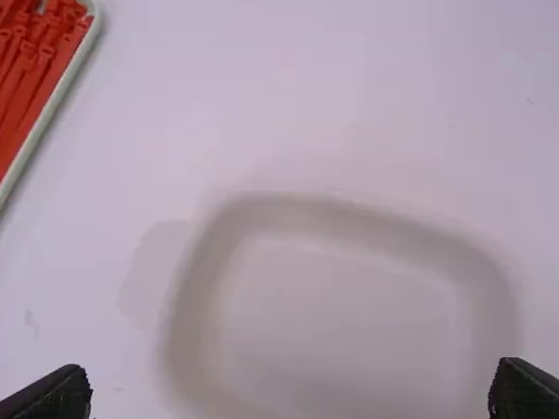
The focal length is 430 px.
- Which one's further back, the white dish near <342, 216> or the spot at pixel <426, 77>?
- The spot at pixel <426, 77>
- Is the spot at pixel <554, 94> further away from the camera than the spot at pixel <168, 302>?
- Yes
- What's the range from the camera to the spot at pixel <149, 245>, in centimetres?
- 28.0 centimeters
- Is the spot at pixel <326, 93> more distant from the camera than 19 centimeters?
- Yes
